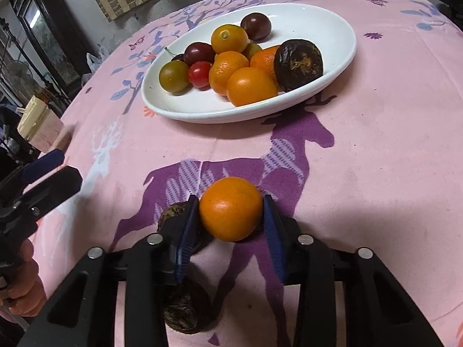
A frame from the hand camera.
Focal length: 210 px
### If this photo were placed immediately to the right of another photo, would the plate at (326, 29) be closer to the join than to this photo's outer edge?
no

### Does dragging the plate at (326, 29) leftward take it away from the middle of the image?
no

